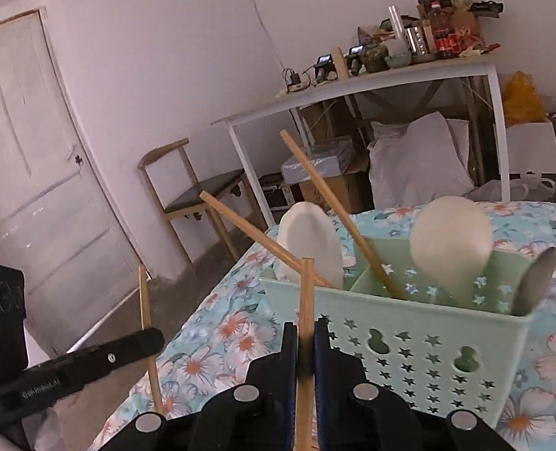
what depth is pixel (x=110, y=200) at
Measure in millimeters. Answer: 1668
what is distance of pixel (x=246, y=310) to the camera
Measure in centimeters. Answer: 40.6
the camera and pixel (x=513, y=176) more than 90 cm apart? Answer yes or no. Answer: yes
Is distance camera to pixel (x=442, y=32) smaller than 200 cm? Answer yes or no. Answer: yes
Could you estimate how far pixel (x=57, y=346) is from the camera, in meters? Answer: 1.406
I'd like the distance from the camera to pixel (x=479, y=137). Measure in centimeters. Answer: 145.3
